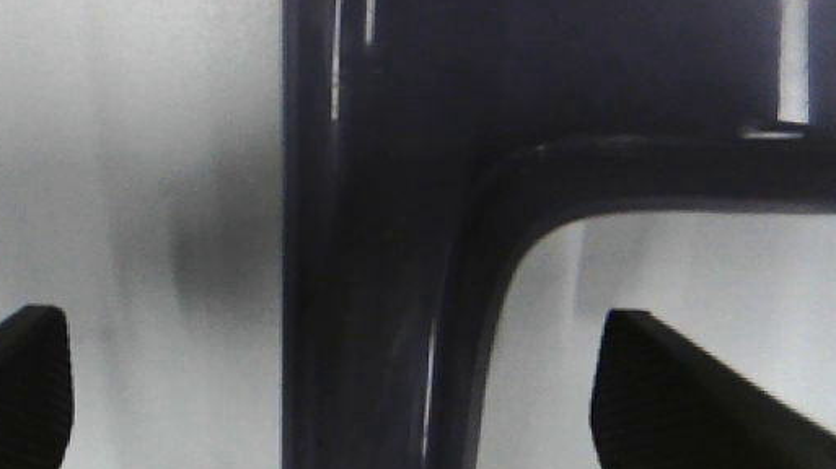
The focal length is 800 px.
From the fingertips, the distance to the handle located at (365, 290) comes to 1.6 cm.
